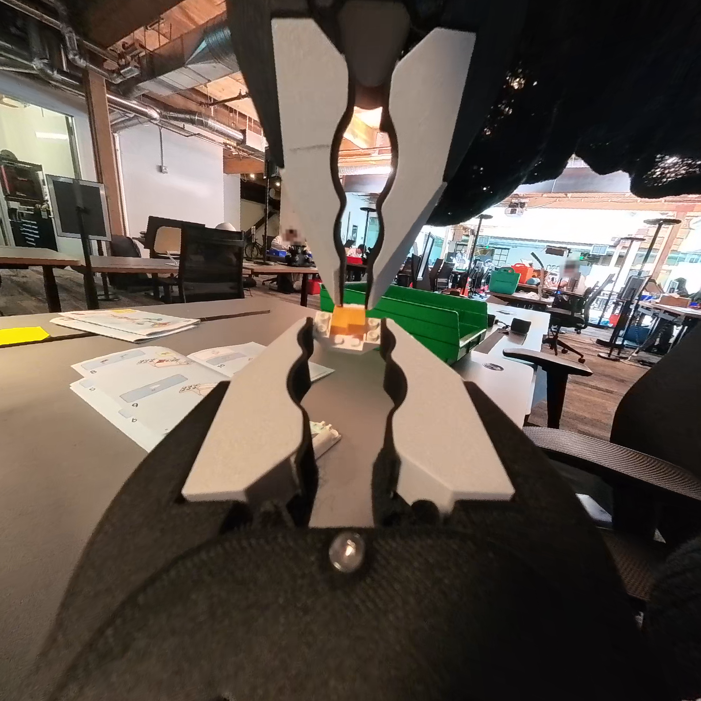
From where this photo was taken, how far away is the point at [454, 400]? Around 8.7 cm.
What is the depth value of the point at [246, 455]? The point at [246, 455] sits about 7.1 cm away.
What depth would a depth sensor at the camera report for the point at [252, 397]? I'd say 8.7 cm.
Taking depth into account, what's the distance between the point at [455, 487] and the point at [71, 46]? Around 547.6 cm, point to point.
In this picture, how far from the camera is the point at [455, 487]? Depth: 6.4 cm.
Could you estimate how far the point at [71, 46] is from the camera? Roughly 317.9 cm.
